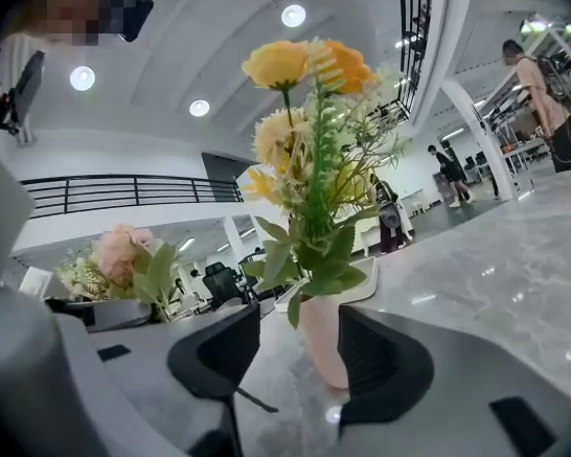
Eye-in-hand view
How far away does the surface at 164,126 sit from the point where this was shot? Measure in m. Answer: approximately 3.204 meters
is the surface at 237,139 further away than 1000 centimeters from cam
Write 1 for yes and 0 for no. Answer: 0
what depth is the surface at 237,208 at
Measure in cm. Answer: approximately 430.9 centimeters
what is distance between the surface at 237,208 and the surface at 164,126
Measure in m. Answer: approximately 3.048 meters
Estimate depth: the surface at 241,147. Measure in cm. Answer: approximately 515.3 centimeters
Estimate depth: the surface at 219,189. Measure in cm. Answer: approximately 421.1 centimeters
